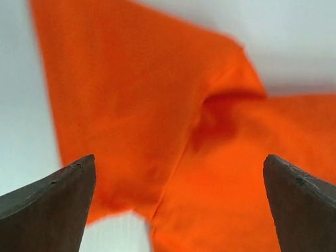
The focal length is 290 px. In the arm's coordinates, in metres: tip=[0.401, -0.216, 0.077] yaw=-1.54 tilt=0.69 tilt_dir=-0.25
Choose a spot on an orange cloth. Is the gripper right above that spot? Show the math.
Orange cloth: at (218, 166)
Spot straight below the gripper: (161, 135)
Error right in the picture ≈ 0.041 m
Error up in the picture ≈ -0.023 m
Picture right, in the arm's axes = (cos(yaw), sin(yaw)) = (cos(-1.54), sin(-1.54)) = (0.031, -1.000)
Picture up, in the arm's axes = (-sin(yaw), cos(yaw)) = (1.000, 0.031)
Move = error right × picture right + error up × picture up = 0.041 × (0.031, -1.000) + (-0.023) × (1.000, 0.031) = (-0.022, -0.042) m
Target = tip + move = (0.401, -0.216) + (-0.022, -0.042) = (0.379, -0.258) m
Length of the move = √((-0.022)² + (-0.042)²) = 0.047 m
Lined up (within 0.02 m)? 0.047 ≥ 0.02, so no
